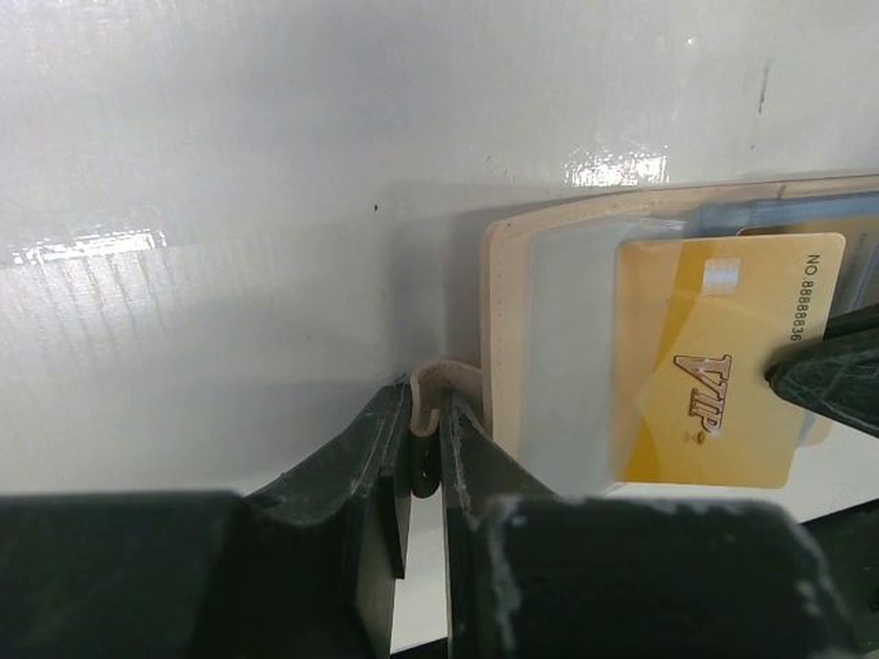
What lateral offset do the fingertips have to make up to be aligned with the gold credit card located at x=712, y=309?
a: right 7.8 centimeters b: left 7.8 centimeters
a: right 7.8 centimeters
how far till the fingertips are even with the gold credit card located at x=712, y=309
1.7 centimeters.
